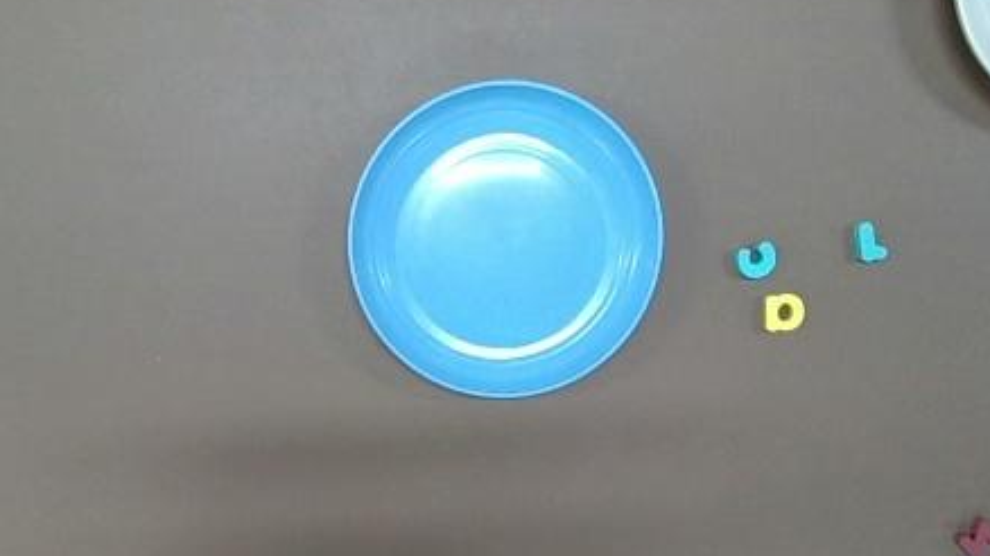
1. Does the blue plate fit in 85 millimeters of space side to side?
nope
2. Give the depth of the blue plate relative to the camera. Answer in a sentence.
The blue plate sits about 563 millimeters away.
